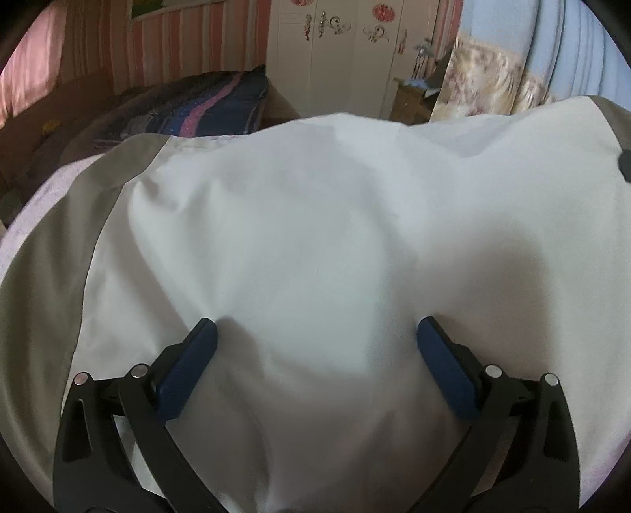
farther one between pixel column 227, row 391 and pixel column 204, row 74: pixel column 204, row 74
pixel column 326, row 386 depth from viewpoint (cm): 9.2
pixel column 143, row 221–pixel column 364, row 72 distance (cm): 250.4
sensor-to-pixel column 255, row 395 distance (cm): 8.7
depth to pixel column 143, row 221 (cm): 12.5
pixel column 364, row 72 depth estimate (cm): 184.6
